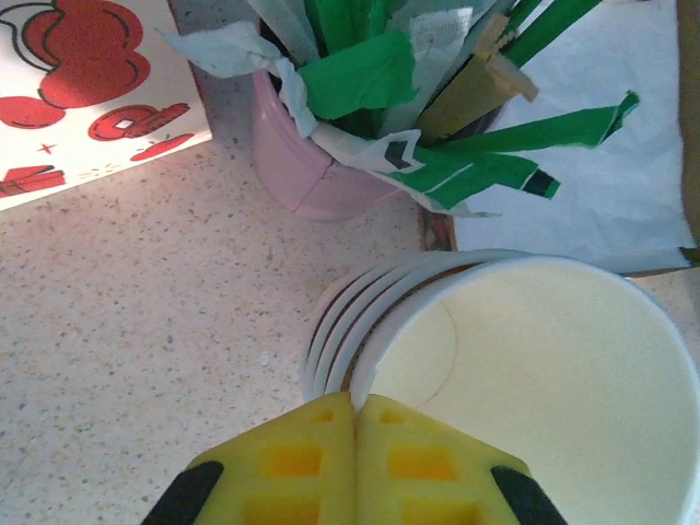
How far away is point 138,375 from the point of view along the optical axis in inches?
10.93

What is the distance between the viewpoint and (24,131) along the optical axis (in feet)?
0.591

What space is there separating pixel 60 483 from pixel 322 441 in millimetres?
287

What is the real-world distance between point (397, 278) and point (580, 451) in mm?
76

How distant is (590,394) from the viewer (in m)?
0.125

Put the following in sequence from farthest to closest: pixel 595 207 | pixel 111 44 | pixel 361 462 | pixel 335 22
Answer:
1. pixel 595 207
2. pixel 111 44
3. pixel 335 22
4. pixel 361 462

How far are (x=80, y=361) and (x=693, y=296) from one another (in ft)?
1.622

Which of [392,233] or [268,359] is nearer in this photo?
[268,359]

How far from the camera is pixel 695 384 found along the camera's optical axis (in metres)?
0.098

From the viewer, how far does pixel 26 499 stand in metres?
0.262

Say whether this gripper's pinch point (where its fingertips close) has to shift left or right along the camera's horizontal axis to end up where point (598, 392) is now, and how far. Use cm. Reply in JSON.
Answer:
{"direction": "right", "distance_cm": 7.1}

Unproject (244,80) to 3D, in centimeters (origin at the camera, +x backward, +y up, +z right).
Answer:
(-29.6, 12.7, -7.4)

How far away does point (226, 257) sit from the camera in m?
0.291

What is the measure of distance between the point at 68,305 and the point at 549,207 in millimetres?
338

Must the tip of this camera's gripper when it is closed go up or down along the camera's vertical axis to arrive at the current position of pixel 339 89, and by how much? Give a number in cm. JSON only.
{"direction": "up", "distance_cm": 7.2}

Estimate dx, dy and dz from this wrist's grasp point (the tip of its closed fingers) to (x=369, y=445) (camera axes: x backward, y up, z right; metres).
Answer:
(0.025, 0.005, 0.002)

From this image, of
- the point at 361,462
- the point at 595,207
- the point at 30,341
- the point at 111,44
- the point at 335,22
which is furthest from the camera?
the point at 595,207

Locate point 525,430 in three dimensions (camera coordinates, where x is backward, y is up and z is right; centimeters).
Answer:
(-14.3, -5.7, 5.9)

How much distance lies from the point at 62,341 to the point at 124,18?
211 mm

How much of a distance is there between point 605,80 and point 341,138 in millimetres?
300

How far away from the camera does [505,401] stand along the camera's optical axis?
15.2cm

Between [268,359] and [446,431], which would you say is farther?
[268,359]

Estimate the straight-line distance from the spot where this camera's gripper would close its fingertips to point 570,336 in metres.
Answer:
0.074

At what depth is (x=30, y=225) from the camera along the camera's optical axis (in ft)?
0.871

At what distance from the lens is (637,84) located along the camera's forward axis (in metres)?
0.325

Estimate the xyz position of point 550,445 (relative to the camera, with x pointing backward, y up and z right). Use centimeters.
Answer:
(-13.4, -5.8, 6.4)

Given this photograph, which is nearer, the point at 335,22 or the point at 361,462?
the point at 361,462
